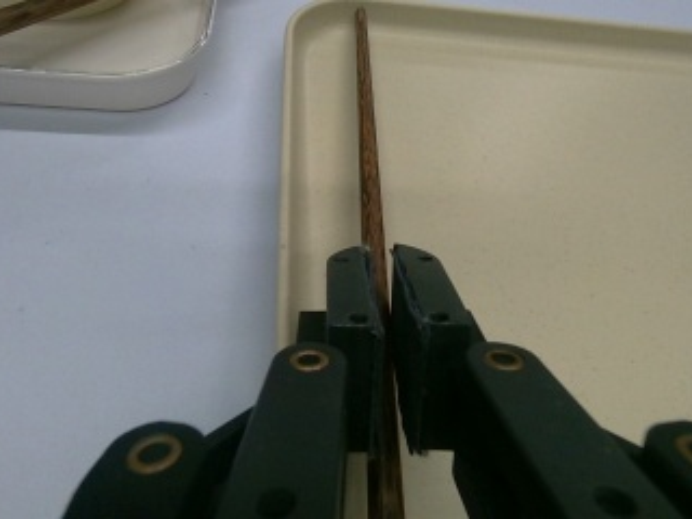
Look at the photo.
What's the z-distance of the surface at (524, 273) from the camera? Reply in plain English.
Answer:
Depth: 14.0 centimeters.
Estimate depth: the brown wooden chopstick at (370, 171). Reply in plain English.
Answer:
That's 14.4 centimeters.
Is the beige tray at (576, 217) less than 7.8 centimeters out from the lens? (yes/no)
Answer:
No
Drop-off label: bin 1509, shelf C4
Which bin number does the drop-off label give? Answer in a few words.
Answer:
Bin 1509
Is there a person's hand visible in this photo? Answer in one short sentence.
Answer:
No, there is no hand in view.
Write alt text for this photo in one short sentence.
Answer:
A robot gripper with a thin wooden stick between its jaws, above a shallow tray.
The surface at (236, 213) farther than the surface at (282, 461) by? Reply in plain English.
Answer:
The surface at (236, 213) sits 8.8 centimeters further back.
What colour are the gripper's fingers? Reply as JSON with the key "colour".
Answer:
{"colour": "black"}
